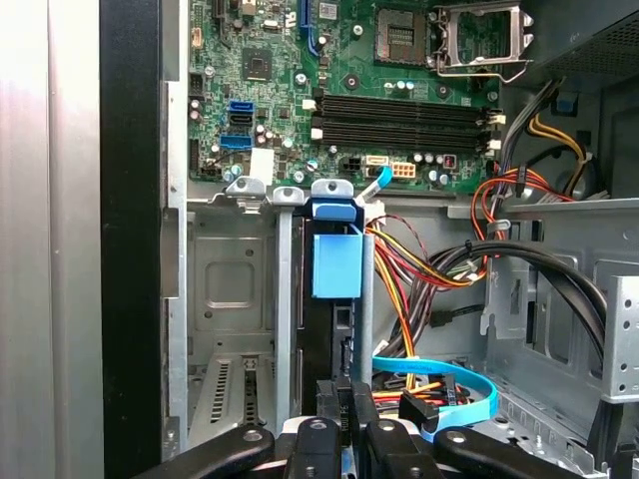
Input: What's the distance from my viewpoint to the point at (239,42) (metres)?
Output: roughly 0.283 m
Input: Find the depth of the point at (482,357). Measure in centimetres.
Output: roughly 34.7 cm
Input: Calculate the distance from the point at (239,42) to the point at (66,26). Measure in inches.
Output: roughly 4.9 in
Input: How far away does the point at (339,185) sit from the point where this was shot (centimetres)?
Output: roughly 15.9 cm
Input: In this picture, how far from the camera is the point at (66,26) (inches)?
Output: roughly 11.1 in
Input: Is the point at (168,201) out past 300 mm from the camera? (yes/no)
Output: no
